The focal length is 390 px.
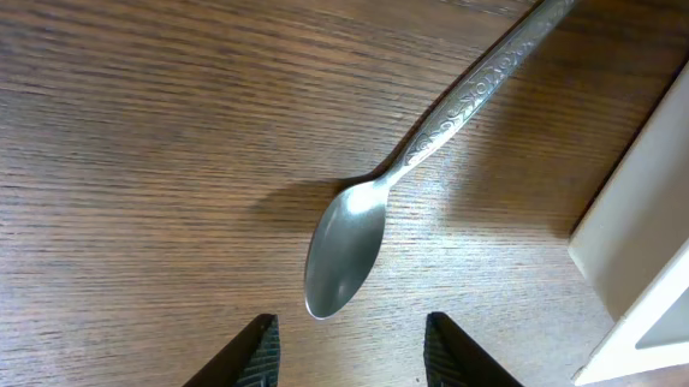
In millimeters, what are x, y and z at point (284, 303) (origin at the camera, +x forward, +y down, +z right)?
(145, 41, -22)

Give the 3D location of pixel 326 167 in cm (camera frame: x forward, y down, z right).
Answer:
(11.9, -0.8, -0.5)

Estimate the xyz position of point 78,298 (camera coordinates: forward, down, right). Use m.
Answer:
(0.120, 0.032, -0.081)

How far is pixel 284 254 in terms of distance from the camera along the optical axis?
5.21 inches

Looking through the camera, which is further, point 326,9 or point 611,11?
point 611,11

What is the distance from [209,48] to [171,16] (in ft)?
0.03

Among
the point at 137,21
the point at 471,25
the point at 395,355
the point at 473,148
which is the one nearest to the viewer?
the point at 137,21

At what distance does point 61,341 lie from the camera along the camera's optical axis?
127 millimetres

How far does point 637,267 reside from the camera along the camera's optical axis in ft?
0.43

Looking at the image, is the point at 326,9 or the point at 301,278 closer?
the point at 326,9

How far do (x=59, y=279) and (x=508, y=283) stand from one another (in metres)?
0.17

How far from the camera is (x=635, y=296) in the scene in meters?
0.13

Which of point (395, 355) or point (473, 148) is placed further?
point (395, 355)

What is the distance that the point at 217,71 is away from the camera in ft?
0.31

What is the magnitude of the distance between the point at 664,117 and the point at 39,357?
228 millimetres

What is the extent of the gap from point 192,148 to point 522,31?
0.10 m

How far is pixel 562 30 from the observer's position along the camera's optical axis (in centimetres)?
11.5

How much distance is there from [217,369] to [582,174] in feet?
0.49

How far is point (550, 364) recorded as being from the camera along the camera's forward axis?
9.38 inches

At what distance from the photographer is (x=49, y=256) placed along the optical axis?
4.33 inches

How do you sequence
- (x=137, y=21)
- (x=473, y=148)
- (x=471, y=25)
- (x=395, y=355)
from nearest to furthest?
1. (x=137, y=21)
2. (x=471, y=25)
3. (x=473, y=148)
4. (x=395, y=355)

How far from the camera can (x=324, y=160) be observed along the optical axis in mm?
117

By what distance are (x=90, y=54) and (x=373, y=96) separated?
68 mm
